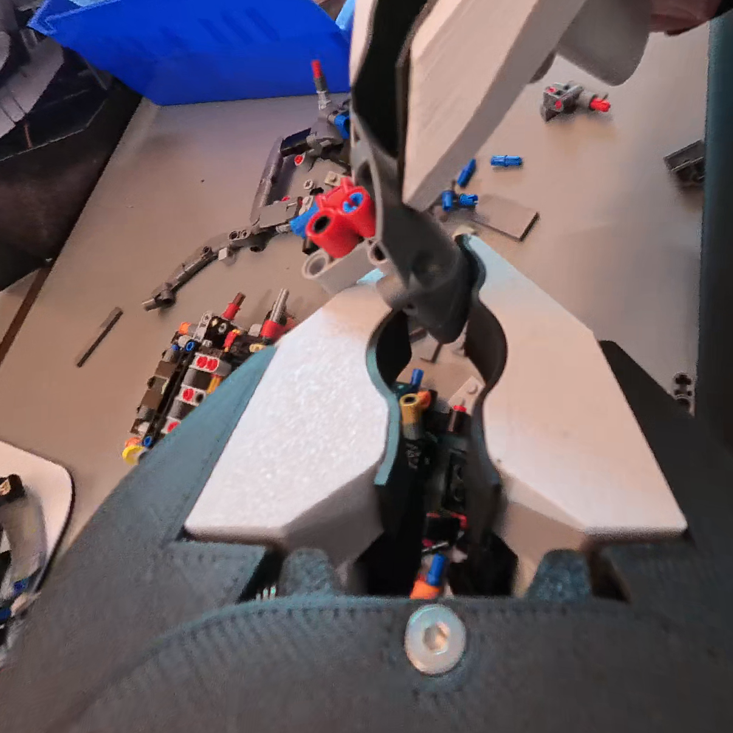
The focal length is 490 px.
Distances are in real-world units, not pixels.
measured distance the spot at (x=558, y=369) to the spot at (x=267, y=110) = 361 millimeters
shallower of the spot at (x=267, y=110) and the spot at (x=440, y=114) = the spot at (x=440, y=114)
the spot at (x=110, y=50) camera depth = 382 millimeters
